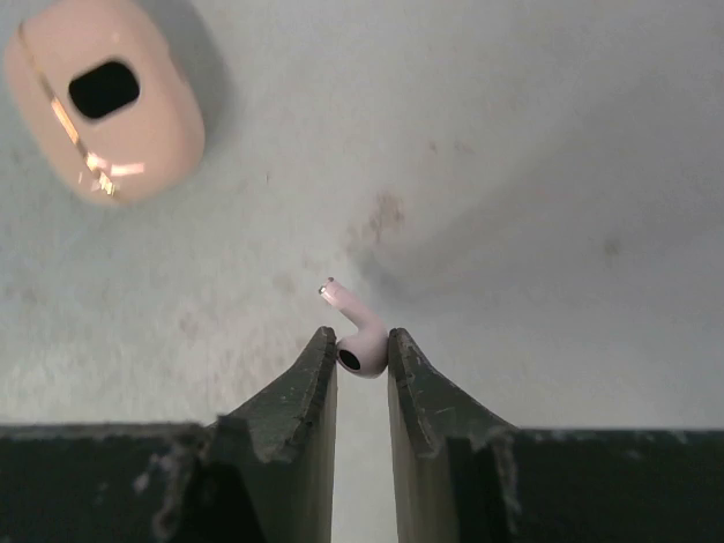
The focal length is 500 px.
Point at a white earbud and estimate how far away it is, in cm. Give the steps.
Pixel: (363, 352)
Edges: (347, 288), (371, 377)
Size in pixels = √((371 − 347)² + (377 − 288)²) = 92 px
Real size ≈ 2.7 cm
Depth = focal length × real size ÷ size in pixels = 500 × 2.7 ÷ 92 = 14.7 cm
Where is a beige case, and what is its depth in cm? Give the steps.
Pixel: (102, 97)
Edges: (34, 133), (173, 64)
Size in pixels = √((173 − 34)² + (133 − 64)²) = 155 px
Real size ≈ 4.1 cm
Depth = focal length × real size ÷ size in pixels = 500 × 4.1 ÷ 155 = 13.2 cm
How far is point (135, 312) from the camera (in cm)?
16.9
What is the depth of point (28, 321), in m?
0.17
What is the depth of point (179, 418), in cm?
18.0
